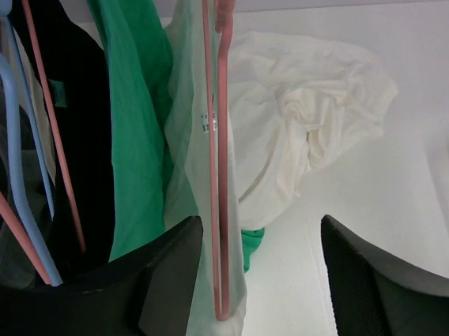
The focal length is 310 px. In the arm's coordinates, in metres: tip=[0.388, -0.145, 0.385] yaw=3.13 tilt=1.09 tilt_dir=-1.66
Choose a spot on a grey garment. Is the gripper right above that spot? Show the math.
Grey garment: pixel (11, 253)
Where the gripper would land: (227, 242)
Offset right in the picture ≈ -0.157 m
Offset up in the picture ≈ -0.016 m
Picture right, in the arm's axes = (cos(yaw), sin(yaw)) = (cos(3.13), sin(3.13)) = (-1.000, 0.012)
Picture up, in the arm's axes = (-sin(yaw), cos(yaw)) = (-0.012, -1.000)
Move = offset right * picture right + offset up * picture up = -0.157 * (-1.000, 0.012) + (-0.016) * (-0.012, -1.000) = (0.157, 0.014) m
Goal = tip + move = (0.388, -0.145) + (0.157, 0.014) = (0.545, -0.131) m
Length of the move = sqrt(0.157^2 + 0.014^2) = 0.158 m
Lined up (within 0.02 m)? 0.158 >= 0.02, so no
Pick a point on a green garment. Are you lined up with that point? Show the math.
Green garment: pixel (143, 84)
Where the gripper would land: (227, 242)
Offset right in the picture ≈ -0.093 m
Offset up in the picture ≈ 0.139 m
Picture right, in the arm's axes = (cos(yaw), sin(yaw)) = (cos(3.13), sin(3.13)) = (-1.000, 0.012)
Picture up, in the arm's axes = (-sin(yaw), cos(yaw)) = (-0.012, -1.000)
Move = offset right * picture right + offset up * picture up = -0.093 * (-1.000, 0.012) + 0.139 * (-0.012, -1.000) = (0.091, -0.140) m
Goal = tip + move = (0.388, -0.145) + (0.091, -0.140) = (0.479, -0.285) m
Length of the move = sqrt(0.091^2 + (-0.140)^2) = 0.167 m
Lined up (within 0.02 m)? 0.167 >= 0.02, so no
